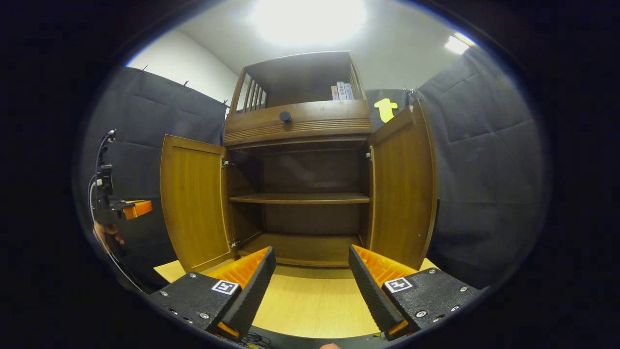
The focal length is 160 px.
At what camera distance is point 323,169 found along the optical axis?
84.1cm

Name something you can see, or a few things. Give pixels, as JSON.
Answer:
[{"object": "shoe cabinet", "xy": [298, 194]}, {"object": "counter", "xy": [310, 305]}]

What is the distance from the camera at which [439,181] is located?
736 mm

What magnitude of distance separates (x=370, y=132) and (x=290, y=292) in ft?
2.271

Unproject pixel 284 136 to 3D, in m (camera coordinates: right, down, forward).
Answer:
(-0.089, -0.160, 0.502)

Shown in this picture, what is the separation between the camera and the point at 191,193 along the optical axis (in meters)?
0.387

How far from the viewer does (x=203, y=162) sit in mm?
441

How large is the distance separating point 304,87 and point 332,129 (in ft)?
2.103

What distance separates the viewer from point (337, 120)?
0.490m

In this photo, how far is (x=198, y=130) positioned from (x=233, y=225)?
1147 millimetres

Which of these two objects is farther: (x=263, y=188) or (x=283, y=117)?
(x=263, y=188)

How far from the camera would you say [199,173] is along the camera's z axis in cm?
42.6

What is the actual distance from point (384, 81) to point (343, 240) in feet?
5.751

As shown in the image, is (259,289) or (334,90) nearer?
(259,289)

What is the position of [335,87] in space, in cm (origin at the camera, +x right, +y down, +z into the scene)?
(14.7, -60.7, 76.7)

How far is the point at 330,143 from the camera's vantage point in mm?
545

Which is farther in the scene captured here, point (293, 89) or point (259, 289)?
point (293, 89)

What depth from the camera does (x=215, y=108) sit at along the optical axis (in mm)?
1237
